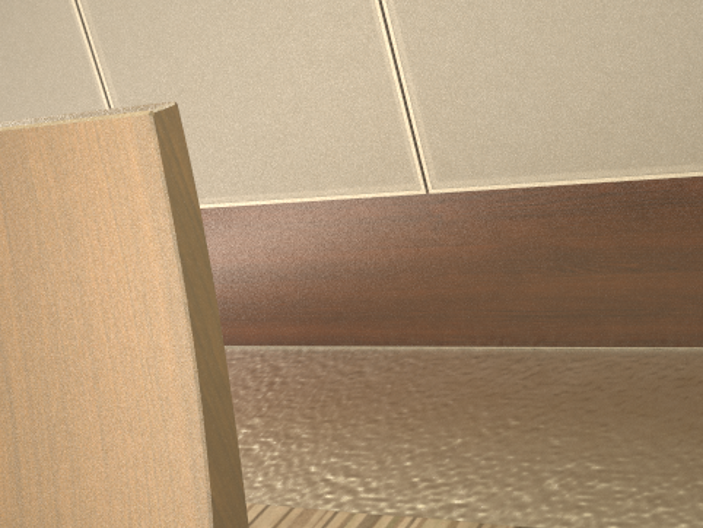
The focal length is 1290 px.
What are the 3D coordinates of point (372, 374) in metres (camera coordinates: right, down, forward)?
(0.04, 0.22, 2.66)

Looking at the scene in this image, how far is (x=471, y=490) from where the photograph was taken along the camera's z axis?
215 cm

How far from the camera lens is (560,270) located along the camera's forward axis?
247cm

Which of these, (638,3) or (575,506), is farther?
(575,506)

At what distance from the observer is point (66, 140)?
0.53 m

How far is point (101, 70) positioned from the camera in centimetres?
236

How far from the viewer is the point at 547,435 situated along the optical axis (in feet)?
7.38

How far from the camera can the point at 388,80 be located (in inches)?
81.5

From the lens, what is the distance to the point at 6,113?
99.4 inches

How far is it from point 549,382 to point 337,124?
66 centimetres

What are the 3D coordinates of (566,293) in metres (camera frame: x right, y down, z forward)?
(0.42, 0.06, 2.48)

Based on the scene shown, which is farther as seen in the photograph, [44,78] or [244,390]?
[244,390]

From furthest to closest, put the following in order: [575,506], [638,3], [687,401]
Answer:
[687,401] → [575,506] → [638,3]

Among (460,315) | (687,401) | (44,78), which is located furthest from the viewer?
(460,315)

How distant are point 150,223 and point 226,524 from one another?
0.42 ft

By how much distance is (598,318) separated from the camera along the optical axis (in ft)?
8.12

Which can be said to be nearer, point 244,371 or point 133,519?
point 133,519

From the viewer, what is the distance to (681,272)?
7.69 feet

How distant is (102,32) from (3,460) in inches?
71.8

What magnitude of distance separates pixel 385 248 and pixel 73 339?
2.11 m

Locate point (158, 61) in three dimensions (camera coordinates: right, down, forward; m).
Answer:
(-0.34, -0.36, 2.29)

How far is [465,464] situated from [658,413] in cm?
34

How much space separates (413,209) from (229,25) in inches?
23.4
